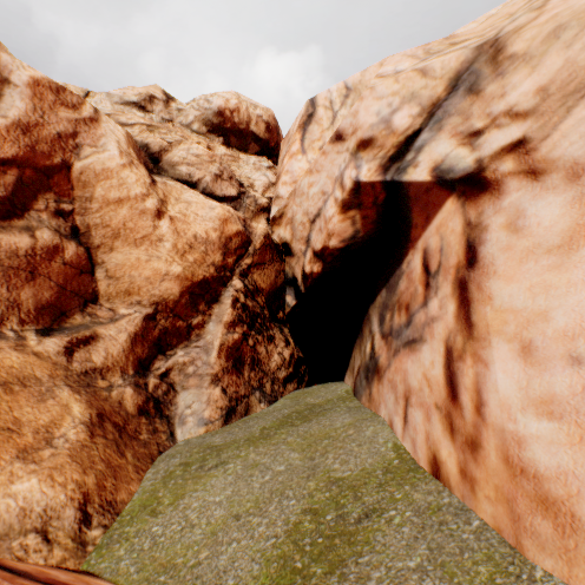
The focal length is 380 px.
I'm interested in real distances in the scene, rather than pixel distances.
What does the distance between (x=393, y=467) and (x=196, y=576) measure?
2983 millimetres

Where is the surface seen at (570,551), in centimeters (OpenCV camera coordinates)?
(219, 205, 319)

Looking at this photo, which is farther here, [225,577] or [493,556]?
[225,577]

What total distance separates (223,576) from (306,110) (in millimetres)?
10694

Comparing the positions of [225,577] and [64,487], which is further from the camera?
[64,487]

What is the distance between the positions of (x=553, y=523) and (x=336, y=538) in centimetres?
225

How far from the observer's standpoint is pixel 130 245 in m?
8.11

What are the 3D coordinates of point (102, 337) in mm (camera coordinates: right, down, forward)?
(-3985, 933, 7695)

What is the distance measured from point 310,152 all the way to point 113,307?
6599mm

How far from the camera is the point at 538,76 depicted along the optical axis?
4.59m

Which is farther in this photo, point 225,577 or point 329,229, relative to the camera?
point 329,229

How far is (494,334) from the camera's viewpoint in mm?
4300

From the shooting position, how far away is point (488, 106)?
17.3ft

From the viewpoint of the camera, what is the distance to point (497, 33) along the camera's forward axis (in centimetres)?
592

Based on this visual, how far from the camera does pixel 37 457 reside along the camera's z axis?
17.7 ft

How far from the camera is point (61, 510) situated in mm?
5267

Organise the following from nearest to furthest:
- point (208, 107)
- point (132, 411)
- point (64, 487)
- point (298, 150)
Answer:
point (64, 487), point (132, 411), point (298, 150), point (208, 107)

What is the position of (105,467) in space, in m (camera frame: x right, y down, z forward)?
(-3.15, 2.92, 6.26)

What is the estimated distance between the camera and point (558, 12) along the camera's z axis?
4858 millimetres

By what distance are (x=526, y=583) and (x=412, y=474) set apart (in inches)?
86.1

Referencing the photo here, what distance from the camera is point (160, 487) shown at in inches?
258

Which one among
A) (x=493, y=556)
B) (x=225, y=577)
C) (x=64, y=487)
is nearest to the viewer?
(x=493, y=556)

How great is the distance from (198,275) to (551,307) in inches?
277
